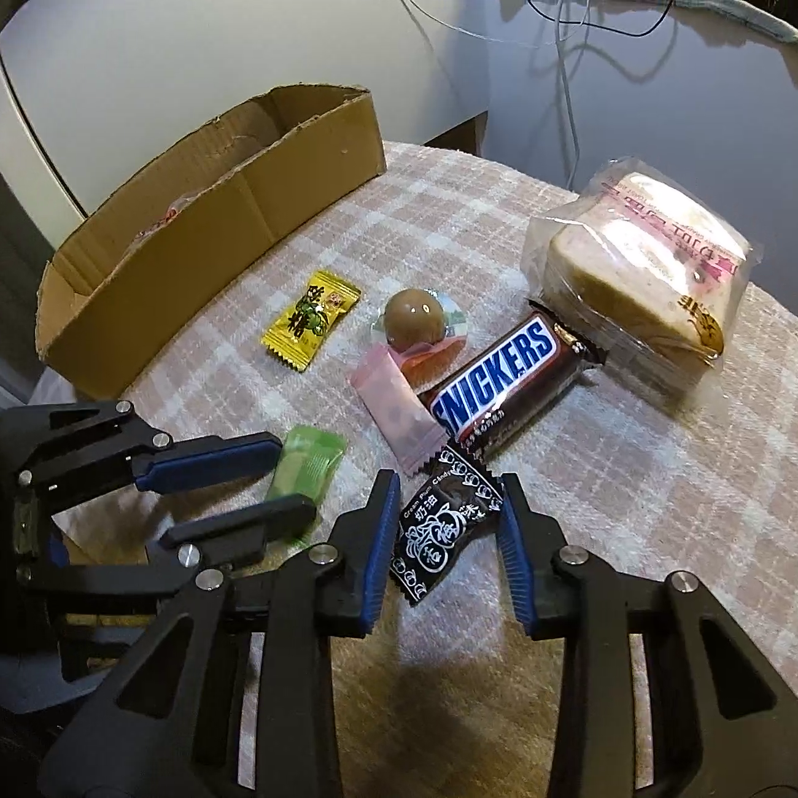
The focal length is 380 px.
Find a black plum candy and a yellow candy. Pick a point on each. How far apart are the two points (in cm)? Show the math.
Black plum candy: pixel (445, 527), depth ≈ 11.5 cm
Yellow candy: pixel (311, 320), depth ≈ 16.3 cm
Difference across the image ≈ 9.6 cm
Depth difference = 16.3 - 11.5 = 4.8 cm
Straight-line distance = √(difference across the image² + depth difference²) = √(9.6² + 4.8²) = 10.7 cm
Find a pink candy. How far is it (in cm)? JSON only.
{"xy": [399, 418], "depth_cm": 13.4}
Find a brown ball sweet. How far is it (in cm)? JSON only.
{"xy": [414, 316], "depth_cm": 14.9}
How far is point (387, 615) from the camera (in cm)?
11.0
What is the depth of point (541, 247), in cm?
15.3
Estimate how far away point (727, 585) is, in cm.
9.7
